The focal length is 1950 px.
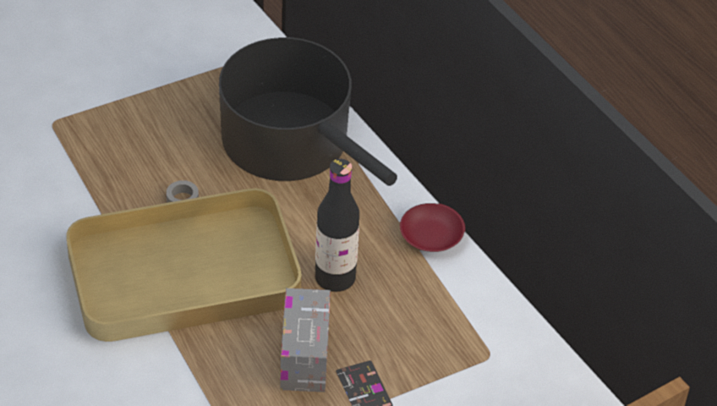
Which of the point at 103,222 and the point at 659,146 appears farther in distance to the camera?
the point at 659,146

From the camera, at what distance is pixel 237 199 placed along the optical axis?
288.9 centimetres

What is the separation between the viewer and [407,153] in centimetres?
348.4

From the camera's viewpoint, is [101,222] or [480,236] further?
[480,236]

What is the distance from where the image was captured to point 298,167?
115.44 inches

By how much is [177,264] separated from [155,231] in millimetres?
73

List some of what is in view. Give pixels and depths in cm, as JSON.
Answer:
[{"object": "box", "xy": [304, 340], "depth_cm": 264.7}, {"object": "bottle", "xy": [337, 232], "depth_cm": 271.2}]

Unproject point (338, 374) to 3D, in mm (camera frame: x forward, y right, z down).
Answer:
(2706, -28, 238)

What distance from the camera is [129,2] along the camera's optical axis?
3.21 meters

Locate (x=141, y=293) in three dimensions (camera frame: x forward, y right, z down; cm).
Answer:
(278.6, -31.1, 13.0)

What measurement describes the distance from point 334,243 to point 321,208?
0.181 feet

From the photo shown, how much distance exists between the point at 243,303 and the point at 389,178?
10.77 inches

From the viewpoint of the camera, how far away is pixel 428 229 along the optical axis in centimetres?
289.2

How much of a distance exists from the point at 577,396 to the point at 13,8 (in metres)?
1.16

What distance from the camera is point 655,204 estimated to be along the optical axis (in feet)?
9.35

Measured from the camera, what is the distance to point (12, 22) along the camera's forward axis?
3.17 m

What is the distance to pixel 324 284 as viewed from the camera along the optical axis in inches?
110.35

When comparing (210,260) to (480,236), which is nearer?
(210,260)
